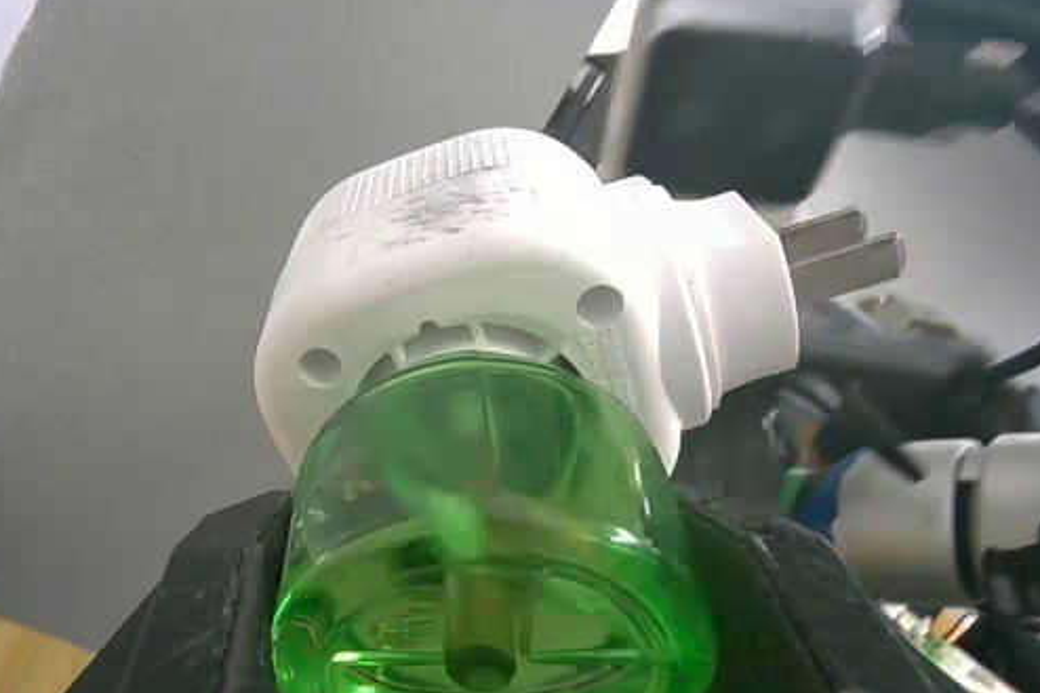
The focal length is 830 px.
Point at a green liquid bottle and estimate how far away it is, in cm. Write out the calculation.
Position in the image: (495, 626)
Edges: (287, 573), (693, 573)
Size in pixels = 693 − 287 = 406 px
True size ≈ 3.7 cm
Distance from the camera = focal length × true size / size in pixels = 830 × 3.7 / 406 = 7.6 cm
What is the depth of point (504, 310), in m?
0.10
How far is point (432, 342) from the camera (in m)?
0.10
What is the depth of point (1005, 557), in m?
0.26
